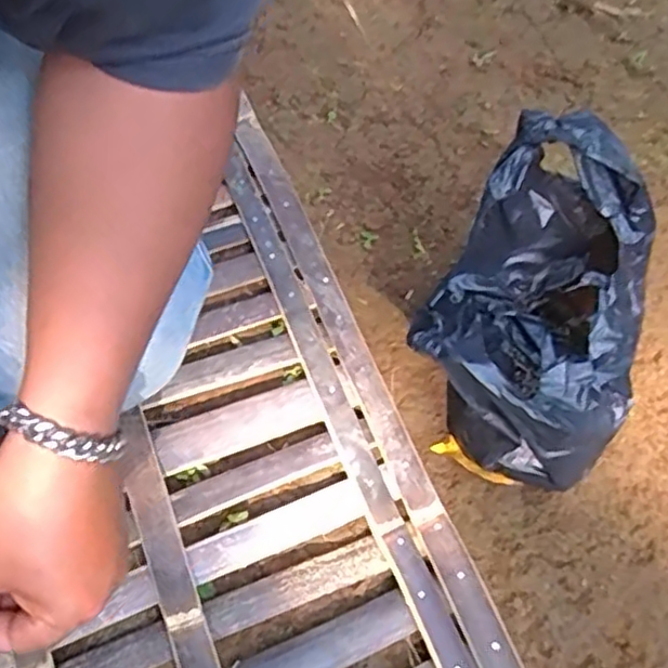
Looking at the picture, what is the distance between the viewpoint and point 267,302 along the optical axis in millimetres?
597

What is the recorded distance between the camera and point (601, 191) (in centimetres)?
47.3

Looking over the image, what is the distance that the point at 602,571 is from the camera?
0.52 m

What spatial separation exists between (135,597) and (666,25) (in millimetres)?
777

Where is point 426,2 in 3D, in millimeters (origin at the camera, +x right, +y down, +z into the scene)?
(103, -369, 806)

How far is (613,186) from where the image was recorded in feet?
1.53

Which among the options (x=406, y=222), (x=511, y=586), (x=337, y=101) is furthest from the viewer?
(x=337, y=101)

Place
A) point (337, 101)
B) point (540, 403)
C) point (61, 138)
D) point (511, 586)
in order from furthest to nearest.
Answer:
point (337, 101), point (511, 586), point (540, 403), point (61, 138)

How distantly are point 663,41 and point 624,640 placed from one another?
61.3cm

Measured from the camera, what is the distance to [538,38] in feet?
2.55

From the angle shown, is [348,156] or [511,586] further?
[348,156]

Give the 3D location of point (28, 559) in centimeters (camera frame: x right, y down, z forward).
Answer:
(-14.1, 10.4, 33.1)

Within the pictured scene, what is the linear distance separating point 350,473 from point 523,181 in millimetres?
241

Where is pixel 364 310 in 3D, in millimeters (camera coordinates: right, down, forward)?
(26, -20, 609)

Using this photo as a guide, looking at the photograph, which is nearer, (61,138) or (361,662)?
(61,138)

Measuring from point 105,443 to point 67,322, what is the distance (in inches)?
2.45

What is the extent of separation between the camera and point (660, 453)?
22.08 inches

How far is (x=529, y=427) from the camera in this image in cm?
45.6

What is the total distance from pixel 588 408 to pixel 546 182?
0.526ft

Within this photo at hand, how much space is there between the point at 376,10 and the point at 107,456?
0.63m

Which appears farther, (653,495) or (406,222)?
(406,222)

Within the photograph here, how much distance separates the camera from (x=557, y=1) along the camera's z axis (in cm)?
80.6

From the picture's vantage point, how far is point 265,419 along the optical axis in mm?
549
